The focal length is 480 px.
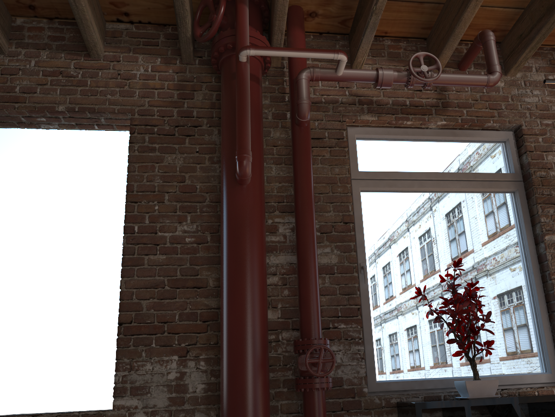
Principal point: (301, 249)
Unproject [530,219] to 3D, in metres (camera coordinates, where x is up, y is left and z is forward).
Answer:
(0.21, -1.60, 3.34)

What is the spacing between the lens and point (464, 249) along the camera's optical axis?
3209mm

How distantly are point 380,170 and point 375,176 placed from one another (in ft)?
0.24

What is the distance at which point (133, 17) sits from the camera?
3196mm

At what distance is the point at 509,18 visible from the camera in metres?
3.38

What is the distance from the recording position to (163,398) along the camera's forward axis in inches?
103

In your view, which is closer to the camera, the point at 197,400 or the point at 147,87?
the point at 197,400

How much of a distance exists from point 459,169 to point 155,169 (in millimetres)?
2067

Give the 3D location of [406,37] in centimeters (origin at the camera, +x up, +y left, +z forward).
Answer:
(155, -77, 350)

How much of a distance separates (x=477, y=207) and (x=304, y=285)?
4.79 feet

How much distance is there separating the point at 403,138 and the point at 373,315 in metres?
1.29

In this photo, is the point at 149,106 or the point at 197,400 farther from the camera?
the point at 149,106

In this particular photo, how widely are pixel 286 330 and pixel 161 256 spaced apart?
34.1 inches

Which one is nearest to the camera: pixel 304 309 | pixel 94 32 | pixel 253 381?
pixel 253 381

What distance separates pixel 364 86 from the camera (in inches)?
132

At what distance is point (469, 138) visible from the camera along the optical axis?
11.3ft

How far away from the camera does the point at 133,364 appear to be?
2645mm

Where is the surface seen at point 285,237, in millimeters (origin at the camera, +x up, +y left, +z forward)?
(77, 96, 2966)

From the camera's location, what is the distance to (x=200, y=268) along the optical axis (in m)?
2.84

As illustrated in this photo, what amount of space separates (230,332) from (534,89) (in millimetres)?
2852

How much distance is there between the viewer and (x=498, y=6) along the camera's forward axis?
3280mm

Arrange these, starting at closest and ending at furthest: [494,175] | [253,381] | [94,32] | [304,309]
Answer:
[253,381] < [304,309] < [94,32] < [494,175]

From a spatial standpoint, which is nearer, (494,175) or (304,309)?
(304,309)
